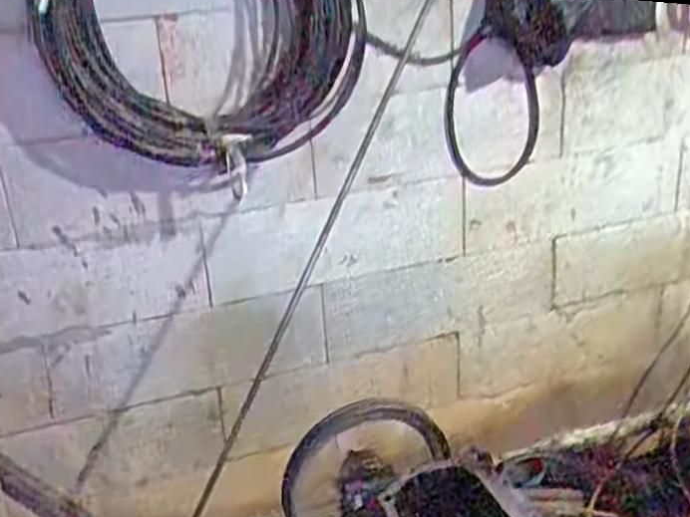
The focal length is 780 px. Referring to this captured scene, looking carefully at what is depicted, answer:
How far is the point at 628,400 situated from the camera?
204.0 cm

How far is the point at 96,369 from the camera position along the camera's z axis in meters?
1.549

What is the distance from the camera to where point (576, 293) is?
186.9 cm

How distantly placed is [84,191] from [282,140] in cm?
40.7

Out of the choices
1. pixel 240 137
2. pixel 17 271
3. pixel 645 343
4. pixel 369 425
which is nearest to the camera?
pixel 369 425

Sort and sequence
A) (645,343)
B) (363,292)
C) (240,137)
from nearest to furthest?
(240,137), (363,292), (645,343)

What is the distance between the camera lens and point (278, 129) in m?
1.350

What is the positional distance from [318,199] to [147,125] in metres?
0.346

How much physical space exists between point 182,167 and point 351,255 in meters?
0.401

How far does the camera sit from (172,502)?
5.515ft

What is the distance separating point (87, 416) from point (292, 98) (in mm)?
791

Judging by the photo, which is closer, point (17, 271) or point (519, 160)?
point (17, 271)

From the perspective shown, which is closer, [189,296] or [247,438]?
[189,296]

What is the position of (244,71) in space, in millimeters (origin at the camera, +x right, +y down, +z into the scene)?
(-158, -296, 1226)

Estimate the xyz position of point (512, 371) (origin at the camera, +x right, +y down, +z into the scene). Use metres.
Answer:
(0.405, 0.273, 1.890)

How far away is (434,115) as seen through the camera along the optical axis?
151.1 cm

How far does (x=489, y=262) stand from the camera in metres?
1.768

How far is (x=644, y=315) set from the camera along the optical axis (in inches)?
77.04

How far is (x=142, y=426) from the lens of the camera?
1.622 metres

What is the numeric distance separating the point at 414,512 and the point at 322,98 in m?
0.751

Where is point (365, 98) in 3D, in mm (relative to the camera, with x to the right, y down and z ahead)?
(37, -287, 1391)

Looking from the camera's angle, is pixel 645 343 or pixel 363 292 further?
pixel 645 343

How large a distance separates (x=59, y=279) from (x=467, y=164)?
850mm
